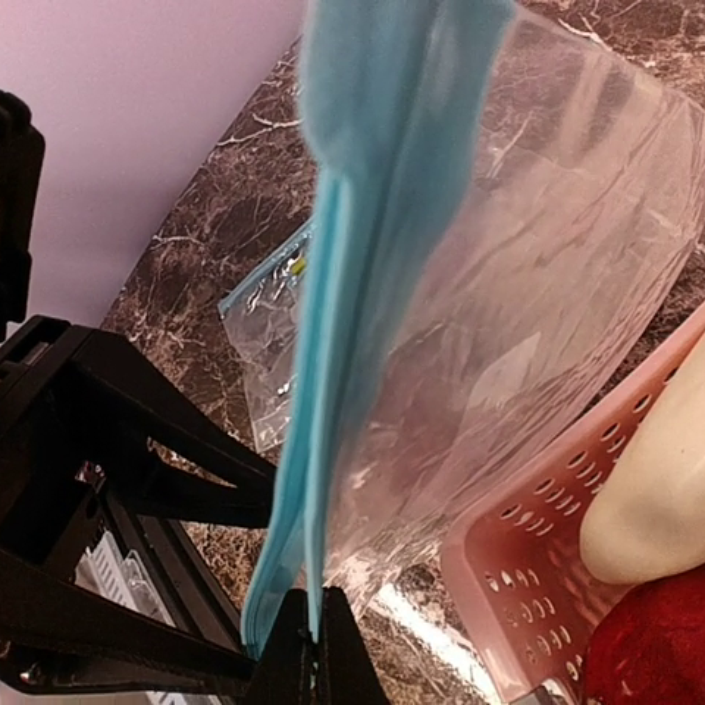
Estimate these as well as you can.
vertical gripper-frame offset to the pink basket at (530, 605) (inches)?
down: 2.6

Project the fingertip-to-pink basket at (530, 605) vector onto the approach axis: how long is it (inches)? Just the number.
1.7

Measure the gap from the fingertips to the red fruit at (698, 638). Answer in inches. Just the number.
4.4

